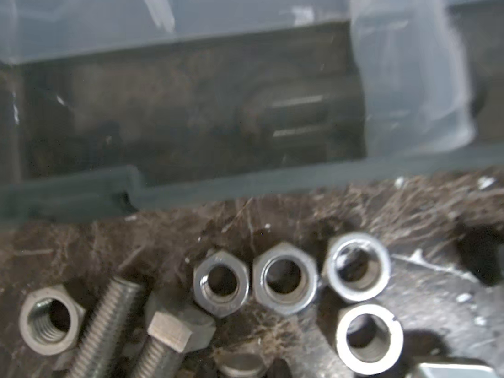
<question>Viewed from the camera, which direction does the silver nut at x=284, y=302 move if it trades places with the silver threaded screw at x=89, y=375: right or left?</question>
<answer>Left</answer>
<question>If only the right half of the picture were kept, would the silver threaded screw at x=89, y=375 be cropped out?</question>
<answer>Yes</answer>
